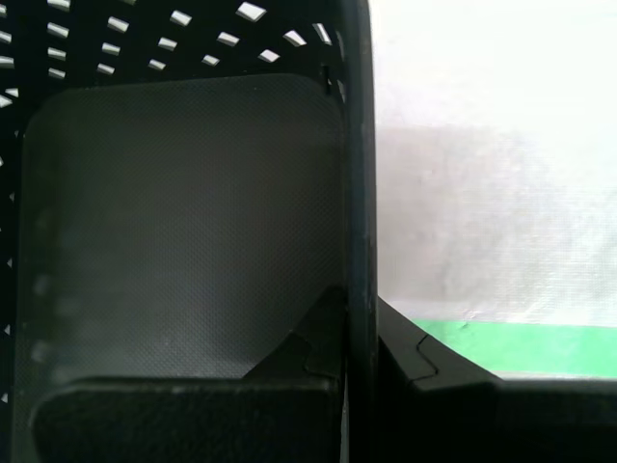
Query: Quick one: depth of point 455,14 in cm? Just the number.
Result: 18
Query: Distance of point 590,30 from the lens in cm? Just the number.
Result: 17
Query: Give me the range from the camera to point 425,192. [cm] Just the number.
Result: 16
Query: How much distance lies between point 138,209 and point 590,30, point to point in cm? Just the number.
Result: 22
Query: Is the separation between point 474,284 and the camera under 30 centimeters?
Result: Yes.
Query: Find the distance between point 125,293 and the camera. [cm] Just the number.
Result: 16
